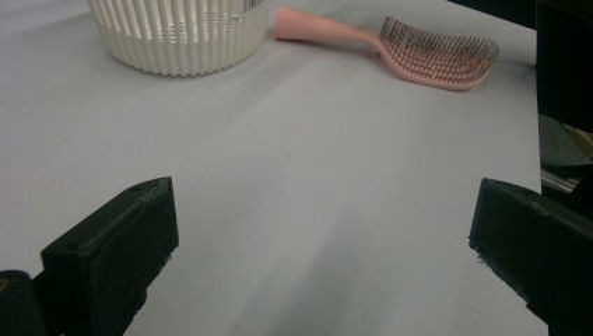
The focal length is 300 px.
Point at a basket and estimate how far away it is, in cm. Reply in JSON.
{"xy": [175, 38], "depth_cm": 21.4}
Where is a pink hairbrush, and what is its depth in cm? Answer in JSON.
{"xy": [439, 60], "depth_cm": 32.8}
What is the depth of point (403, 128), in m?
0.252
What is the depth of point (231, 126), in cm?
21.9
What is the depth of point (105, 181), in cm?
17.3
